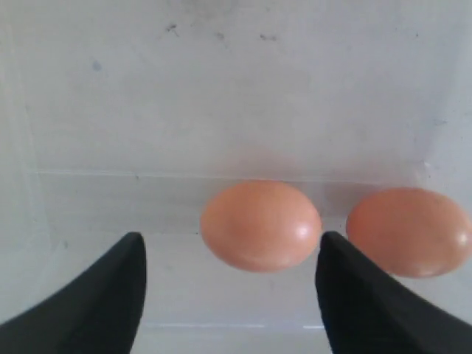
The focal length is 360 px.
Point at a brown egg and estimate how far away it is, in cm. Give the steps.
Position in the image: (261, 225)
Opposite edges: (261, 181), (261, 271)
Apparent span = 271 - 181 = 90 px
Physical span ≈ 4.5 cm
Depth = focal length · physical span / apparent span = 360 · 4.5 / 90 = 18.0 cm
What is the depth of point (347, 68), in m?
0.176
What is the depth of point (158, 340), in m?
0.252
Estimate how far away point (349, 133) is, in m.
0.190
